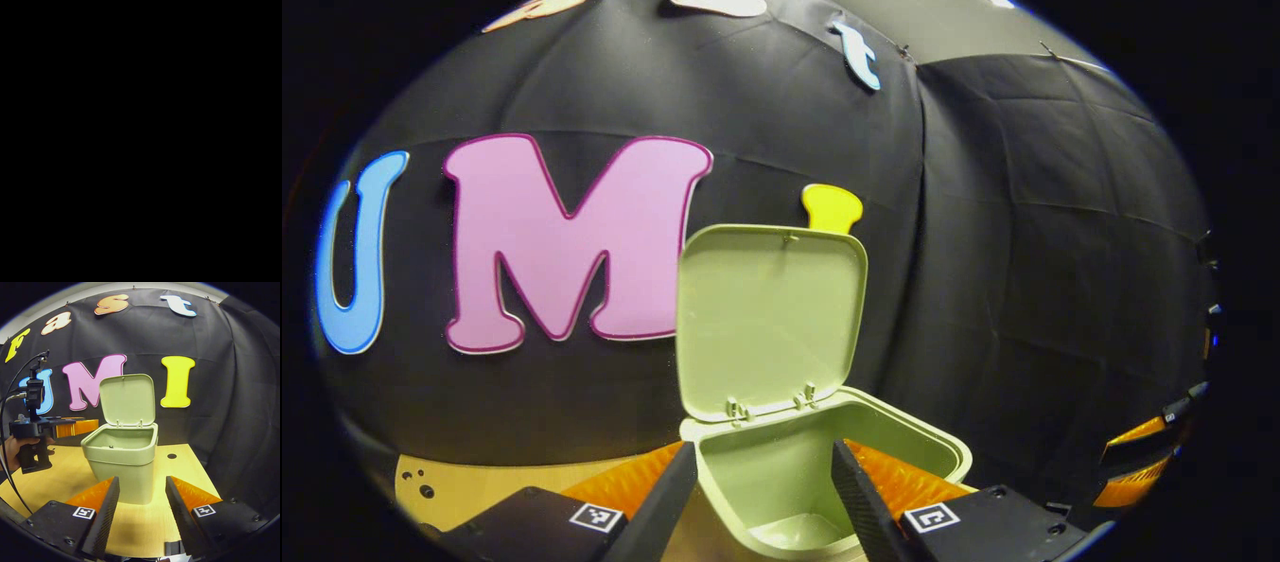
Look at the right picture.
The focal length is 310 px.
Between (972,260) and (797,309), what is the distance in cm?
64.6

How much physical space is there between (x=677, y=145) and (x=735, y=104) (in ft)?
0.40

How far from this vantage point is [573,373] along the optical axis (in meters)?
0.31

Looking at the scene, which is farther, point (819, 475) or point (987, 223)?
point (987, 223)

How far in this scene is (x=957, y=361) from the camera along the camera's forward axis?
0.67 m

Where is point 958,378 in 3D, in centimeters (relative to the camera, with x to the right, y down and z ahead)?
(47.5, 27.2, 66.0)

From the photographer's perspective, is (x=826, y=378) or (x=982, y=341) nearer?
(x=826, y=378)

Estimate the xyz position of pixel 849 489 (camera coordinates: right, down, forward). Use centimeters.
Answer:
(3.2, 9.7, 9.6)

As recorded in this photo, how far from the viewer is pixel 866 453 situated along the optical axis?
0.12m

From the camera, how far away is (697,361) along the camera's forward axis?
23.0 centimetres

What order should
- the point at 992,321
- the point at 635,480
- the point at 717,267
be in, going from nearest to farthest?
the point at 635,480 < the point at 717,267 < the point at 992,321

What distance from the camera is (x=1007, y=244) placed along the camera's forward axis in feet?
2.05

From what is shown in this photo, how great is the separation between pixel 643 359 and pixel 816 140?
1.589 ft

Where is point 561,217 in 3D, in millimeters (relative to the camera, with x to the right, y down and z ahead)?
(-242, -88, 268)

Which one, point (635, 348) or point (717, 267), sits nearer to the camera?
point (717, 267)

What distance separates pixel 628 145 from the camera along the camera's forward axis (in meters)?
0.30

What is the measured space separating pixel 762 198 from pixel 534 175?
1.011 ft

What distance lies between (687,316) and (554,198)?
0.756ft

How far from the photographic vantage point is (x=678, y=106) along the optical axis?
32.2 cm

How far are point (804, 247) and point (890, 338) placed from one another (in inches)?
23.07

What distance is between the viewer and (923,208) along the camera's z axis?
74.5cm

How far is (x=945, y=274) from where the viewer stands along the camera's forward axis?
0.72 metres

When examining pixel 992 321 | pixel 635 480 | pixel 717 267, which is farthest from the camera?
pixel 992 321
